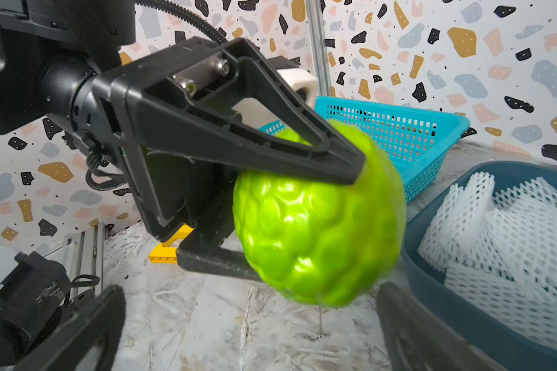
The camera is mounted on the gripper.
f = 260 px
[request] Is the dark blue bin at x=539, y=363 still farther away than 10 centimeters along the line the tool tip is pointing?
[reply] No
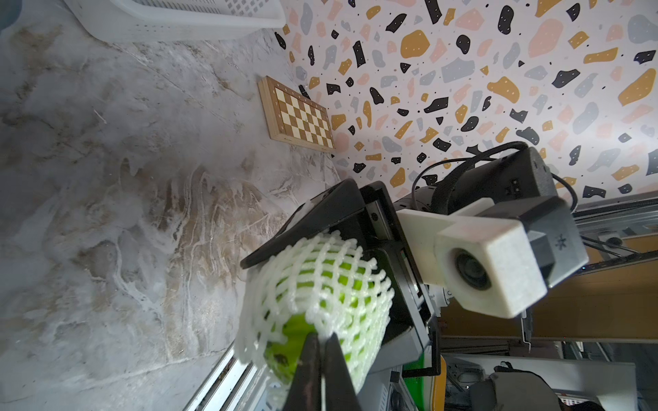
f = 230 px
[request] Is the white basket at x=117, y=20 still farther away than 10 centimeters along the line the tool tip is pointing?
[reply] Yes
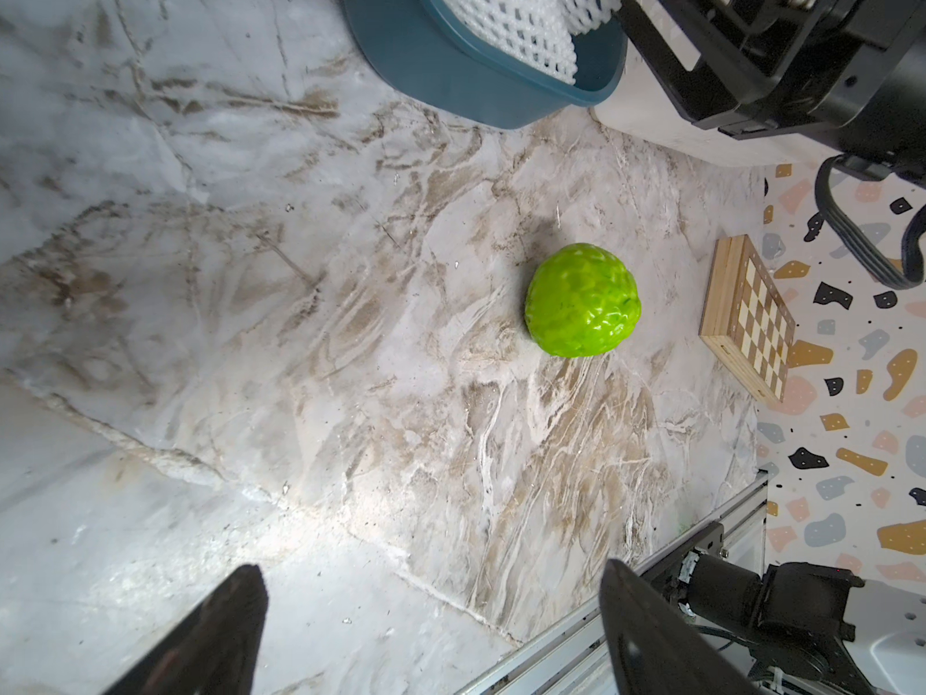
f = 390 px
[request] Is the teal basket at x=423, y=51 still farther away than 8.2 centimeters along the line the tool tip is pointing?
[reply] Yes
